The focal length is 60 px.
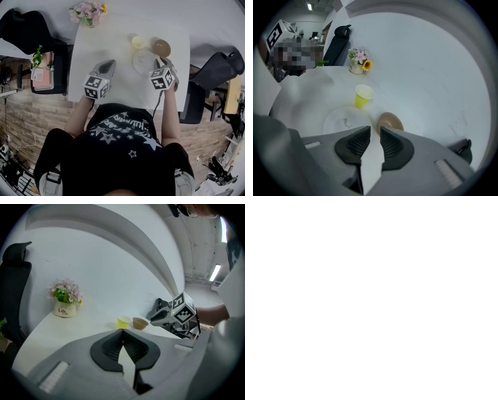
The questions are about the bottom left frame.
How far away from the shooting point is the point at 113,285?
448 mm

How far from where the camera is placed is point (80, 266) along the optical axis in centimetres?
29.1

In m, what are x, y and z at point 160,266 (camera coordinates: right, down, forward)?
(0.545, -0.499, 0.667)

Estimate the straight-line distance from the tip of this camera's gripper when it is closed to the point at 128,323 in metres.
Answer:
0.164

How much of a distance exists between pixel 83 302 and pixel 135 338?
41.0 cm

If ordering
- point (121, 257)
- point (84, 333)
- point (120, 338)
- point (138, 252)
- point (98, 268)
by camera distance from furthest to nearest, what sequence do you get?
point (138, 252), point (121, 257), point (98, 268), point (84, 333), point (120, 338)

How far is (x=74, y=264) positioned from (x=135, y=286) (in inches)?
20.96

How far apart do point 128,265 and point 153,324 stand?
49.6cm

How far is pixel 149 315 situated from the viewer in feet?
2.830

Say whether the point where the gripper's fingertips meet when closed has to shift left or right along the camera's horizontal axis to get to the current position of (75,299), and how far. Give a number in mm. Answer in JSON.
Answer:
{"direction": "left", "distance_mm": 211}

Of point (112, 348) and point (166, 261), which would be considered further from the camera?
point (166, 261)

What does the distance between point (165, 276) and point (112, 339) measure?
124.4cm

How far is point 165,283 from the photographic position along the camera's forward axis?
3.122ft

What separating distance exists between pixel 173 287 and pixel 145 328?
1.458m

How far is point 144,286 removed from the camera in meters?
0.642

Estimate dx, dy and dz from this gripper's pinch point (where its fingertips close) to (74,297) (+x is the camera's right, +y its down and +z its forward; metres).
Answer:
(-0.222, -0.071, 0.103)

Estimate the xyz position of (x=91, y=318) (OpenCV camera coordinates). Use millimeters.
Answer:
(-189, 106, 316)

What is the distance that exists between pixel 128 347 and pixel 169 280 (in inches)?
54.77

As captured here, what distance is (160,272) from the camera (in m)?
0.783

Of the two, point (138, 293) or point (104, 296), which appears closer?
point (104, 296)

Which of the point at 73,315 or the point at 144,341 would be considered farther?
the point at 73,315

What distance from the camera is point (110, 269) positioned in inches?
15.83

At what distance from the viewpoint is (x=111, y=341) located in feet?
0.236

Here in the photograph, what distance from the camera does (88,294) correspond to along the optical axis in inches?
14.35

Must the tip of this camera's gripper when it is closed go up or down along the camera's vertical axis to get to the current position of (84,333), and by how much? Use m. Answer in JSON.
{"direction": "down", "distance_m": 0.078}

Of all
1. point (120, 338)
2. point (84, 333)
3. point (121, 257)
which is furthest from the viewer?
point (121, 257)

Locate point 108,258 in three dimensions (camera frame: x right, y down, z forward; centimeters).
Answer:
(-10.8, -32.3, 36.6)
